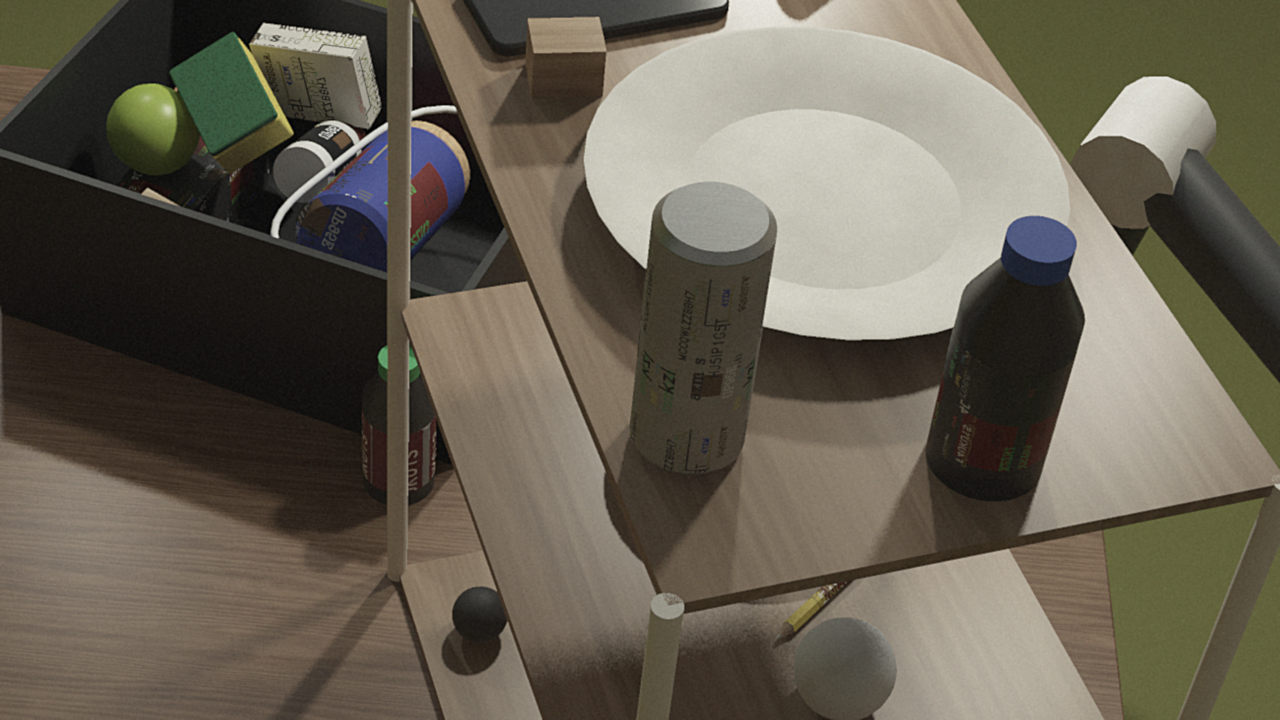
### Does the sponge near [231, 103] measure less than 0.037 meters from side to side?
Nope.

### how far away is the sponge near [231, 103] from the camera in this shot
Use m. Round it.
Roughly 1.8 meters.

